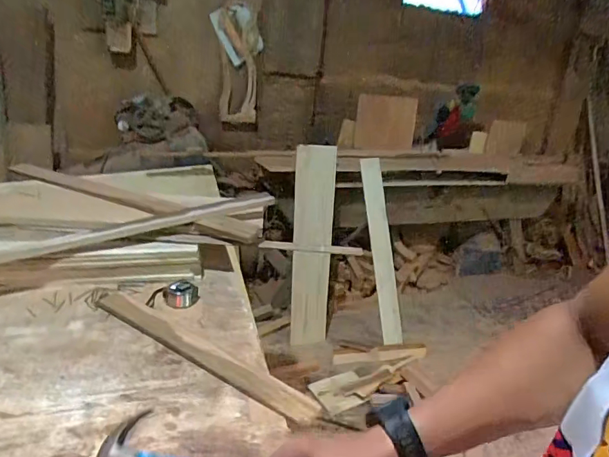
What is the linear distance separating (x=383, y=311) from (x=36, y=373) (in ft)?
5.939

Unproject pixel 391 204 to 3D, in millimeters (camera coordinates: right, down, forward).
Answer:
(497, -137, 2570)

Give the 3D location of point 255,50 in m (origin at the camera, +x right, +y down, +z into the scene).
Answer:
(-0.259, -0.950, 2.410)

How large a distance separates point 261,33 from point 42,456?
200.9cm

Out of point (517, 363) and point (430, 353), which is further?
point (430, 353)

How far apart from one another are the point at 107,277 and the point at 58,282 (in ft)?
0.311

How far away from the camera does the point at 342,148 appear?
237.0cm

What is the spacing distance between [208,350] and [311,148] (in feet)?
4.594

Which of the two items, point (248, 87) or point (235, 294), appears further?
point (248, 87)

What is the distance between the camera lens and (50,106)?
1969mm

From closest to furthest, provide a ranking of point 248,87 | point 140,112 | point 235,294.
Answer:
1. point 235,294
2. point 140,112
3. point 248,87

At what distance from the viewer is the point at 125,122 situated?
79.32 inches

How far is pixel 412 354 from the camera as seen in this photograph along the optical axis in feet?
7.454

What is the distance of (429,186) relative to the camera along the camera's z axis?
2.657 meters

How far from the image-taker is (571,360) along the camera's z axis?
0.422m

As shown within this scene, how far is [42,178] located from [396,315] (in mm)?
1739

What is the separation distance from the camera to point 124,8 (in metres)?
1.733

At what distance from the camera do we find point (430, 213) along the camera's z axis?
2831mm

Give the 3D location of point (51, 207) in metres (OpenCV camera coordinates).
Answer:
(-0.673, -0.056, 1.203)

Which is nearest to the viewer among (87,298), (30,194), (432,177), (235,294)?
(87,298)

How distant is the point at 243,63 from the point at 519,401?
2096 millimetres

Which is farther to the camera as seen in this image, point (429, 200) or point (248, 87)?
point (429, 200)

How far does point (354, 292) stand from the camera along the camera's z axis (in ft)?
8.970
